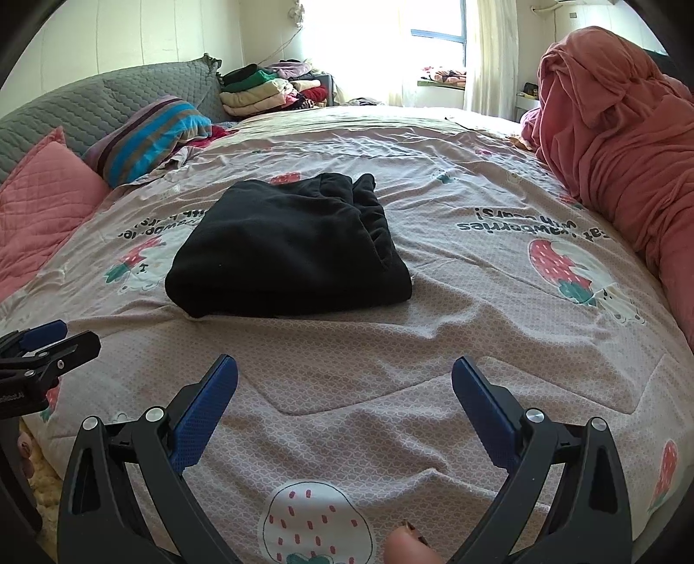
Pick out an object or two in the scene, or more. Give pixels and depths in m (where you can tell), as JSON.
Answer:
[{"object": "grey headboard", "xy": [109, 100]}, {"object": "pink strawberry-print bedspread", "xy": [456, 304], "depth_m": 0.187}, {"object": "heaped red-pink blanket", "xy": [616, 143]}, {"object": "pink pillow", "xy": [39, 204]}, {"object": "black garment", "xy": [286, 247], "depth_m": 0.195}]

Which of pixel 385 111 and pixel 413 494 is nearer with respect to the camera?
pixel 413 494

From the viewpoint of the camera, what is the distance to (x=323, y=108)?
140.1cm

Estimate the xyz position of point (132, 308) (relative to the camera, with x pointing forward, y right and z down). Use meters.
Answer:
(0.224, -0.234, 0.026)

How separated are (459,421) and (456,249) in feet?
0.621

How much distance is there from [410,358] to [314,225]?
0.130 metres

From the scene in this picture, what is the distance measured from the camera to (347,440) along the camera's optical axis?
12.9 cm

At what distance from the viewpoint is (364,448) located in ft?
0.411

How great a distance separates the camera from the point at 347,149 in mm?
562

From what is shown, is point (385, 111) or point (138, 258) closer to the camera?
point (138, 258)

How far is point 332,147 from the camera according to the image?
0.583 metres

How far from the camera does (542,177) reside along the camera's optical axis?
464 millimetres

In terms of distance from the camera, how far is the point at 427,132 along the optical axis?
2.070 feet

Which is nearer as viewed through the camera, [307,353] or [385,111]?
[307,353]

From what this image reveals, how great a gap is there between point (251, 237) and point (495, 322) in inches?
7.48

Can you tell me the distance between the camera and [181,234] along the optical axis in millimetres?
343

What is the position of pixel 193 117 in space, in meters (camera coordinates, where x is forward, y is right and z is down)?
(0.806, -0.628, -0.693)

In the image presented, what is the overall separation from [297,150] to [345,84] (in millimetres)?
2336
